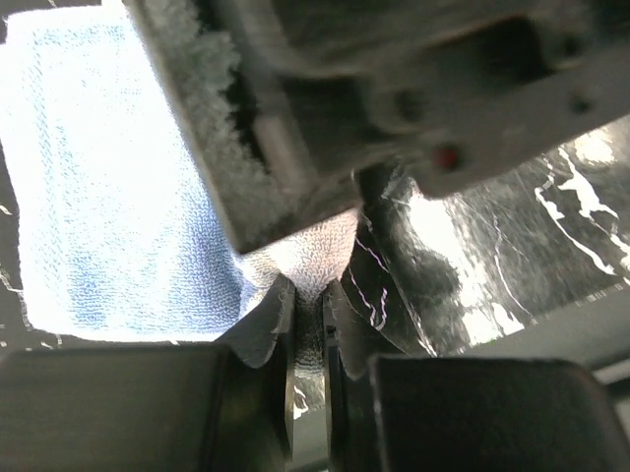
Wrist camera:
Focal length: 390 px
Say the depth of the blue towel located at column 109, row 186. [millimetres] It's about 155 millimetres away.
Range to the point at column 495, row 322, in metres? The point at column 495, row 322 sits about 0.156 metres away.
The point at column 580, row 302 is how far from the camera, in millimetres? Roughly 150 millimetres from the viewpoint.
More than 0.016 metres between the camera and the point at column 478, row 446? yes
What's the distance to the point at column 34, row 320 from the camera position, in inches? 6.2 inches or so.
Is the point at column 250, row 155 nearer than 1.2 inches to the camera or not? no
